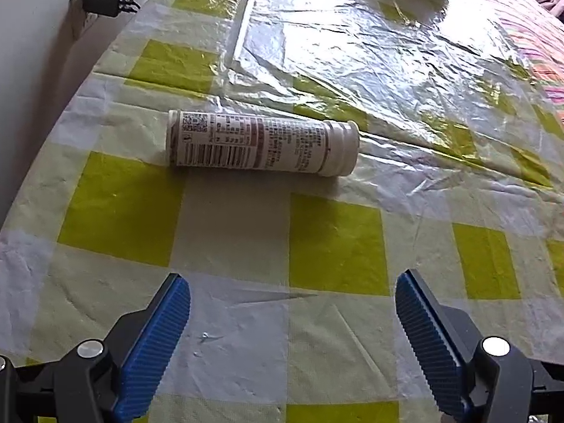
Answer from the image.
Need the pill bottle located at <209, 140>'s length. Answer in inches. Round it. It comes to about 4 in.
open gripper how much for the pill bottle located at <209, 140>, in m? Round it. Just about 0.03 m.
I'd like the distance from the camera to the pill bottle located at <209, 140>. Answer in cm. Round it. I'd say 17 cm.
